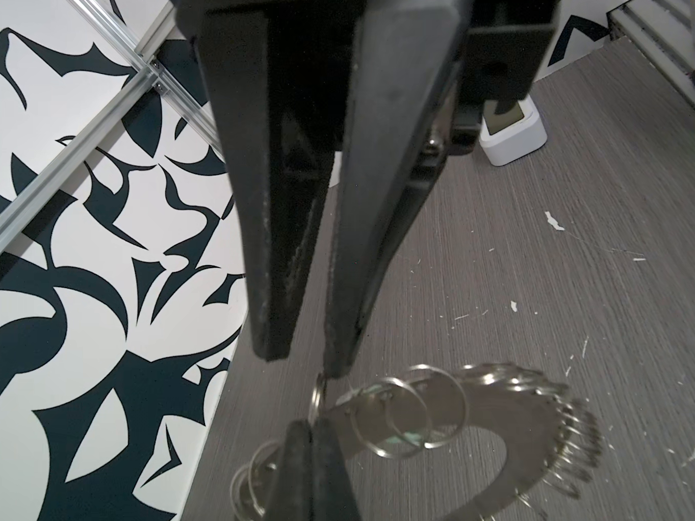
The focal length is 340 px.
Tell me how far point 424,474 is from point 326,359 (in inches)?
13.26

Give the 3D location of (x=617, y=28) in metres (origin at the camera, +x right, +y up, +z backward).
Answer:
(0.413, 0.338, -0.570)

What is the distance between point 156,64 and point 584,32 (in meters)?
0.800

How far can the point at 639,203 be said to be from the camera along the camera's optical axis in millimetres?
393

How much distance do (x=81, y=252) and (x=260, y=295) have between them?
0.588 m

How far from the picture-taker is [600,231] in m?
0.400

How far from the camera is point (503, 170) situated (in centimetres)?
52.7

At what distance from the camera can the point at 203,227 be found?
722mm

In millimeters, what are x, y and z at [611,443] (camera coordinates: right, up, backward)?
(205, -135, -303)

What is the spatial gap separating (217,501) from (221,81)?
0.570 meters

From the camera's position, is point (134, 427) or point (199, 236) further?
point (199, 236)

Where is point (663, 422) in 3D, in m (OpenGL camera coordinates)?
(0.236, -0.115, -0.295)

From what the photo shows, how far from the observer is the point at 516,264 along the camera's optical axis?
0.432 m

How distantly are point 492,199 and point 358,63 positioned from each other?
0.477m

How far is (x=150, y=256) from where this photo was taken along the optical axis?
0.605 metres

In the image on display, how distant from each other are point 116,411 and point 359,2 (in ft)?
2.037

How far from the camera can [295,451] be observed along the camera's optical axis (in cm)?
7.9

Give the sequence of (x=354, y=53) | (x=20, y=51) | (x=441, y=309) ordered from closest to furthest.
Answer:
(x=354, y=53) < (x=441, y=309) < (x=20, y=51)

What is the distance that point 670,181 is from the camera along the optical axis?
38.7 centimetres

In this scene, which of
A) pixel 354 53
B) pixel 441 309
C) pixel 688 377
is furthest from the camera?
pixel 441 309

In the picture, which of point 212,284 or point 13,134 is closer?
point 13,134

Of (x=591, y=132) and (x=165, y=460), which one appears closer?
(x=591, y=132)

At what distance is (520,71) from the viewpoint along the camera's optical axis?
107 mm
